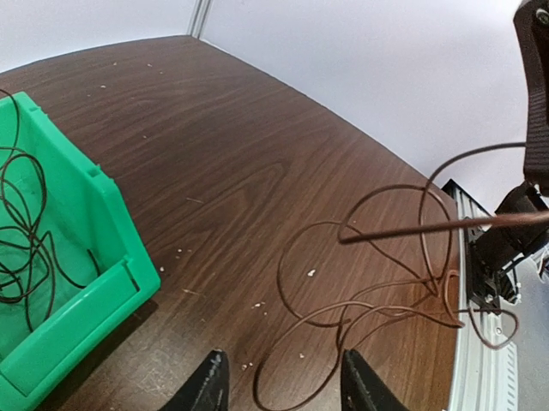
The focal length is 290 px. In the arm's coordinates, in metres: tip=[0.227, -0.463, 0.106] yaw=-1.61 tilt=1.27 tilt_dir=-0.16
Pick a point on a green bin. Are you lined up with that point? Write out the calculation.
Green bin: pixel (87, 216)
Spot straight below the gripper: (229, 401)
Error right in the image ~ -0.112 m
Error up in the image ~ 0.073 m
Image right, in the arm's axes = (cos(yaw), sin(yaw)) = (cos(-1.61), sin(-1.61)) = (-0.039, -0.999)
Image up, in the arm's axes = (-sin(yaw), cos(yaw)) = (0.999, -0.039)
Move = error right * image right + error up * image up = -0.112 * (-0.039, -0.999) + 0.073 * (0.999, -0.039) = (0.077, 0.109) m
Target = tip + move = (0.227, -0.463) + (0.077, 0.109) = (0.304, -0.354) m
Length of the move = sqrt(0.077**2 + 0.109**2) = 0.133 m
Lined up (within 0.02 m)? 0.133 >= 0.02, so no
